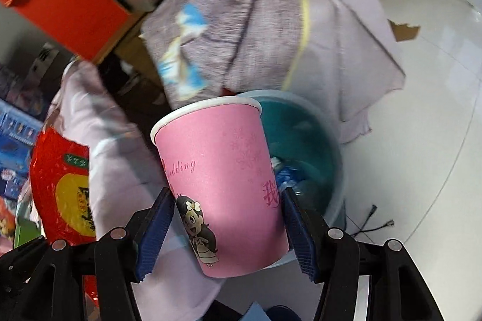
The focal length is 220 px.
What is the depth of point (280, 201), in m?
0.107
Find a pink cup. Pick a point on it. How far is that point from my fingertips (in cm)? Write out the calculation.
Where the fingertips would meet: at (229, 197), depth ≈ 12.9 cm
Pink cup: at (212, 147), depth ≈ 9.6 cm
Forward = object depth - fingertip depth = 9.6 - 12.9 = -3.3 cm
Right of the fingertips ≈ -0.8 cm
Down from the fingertips ≈ -3.2 cm
Distance = √(forward² + right² + down²) = √((-3.3)² + (-0.8)² + (-3.2)²) = 4.7 cm
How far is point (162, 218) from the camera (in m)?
0.096
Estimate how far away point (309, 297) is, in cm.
48.3
